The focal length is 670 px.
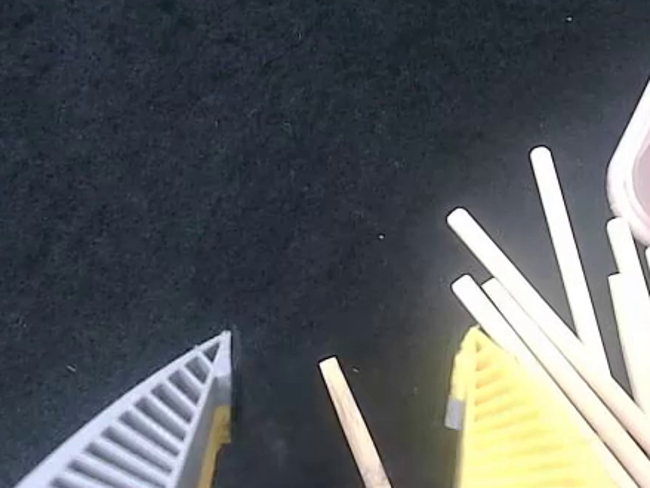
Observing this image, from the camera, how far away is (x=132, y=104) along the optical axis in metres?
0.198

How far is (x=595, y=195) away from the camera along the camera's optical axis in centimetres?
20.5

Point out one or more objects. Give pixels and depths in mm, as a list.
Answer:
- black table (74, 101): 196 mm

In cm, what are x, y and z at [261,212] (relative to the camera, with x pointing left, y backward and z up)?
(1.8, -19.0, 0.9)

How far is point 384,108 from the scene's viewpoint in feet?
0.681

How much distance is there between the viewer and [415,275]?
189 mm

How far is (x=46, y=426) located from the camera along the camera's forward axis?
0.163m

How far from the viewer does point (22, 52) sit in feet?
0.655

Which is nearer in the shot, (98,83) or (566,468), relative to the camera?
(566,468)

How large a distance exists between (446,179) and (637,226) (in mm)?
58

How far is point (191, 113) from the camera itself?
199 mm

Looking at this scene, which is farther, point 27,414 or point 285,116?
point 285,116

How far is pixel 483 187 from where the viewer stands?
20.1 cm

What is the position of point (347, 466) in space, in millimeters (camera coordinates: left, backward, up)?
(-6, -168, -56)

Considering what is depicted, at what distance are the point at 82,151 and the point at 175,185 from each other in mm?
28

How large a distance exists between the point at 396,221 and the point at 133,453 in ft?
0.373

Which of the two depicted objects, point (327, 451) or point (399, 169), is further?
point (399, 169)

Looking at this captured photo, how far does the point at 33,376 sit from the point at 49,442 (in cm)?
1.7
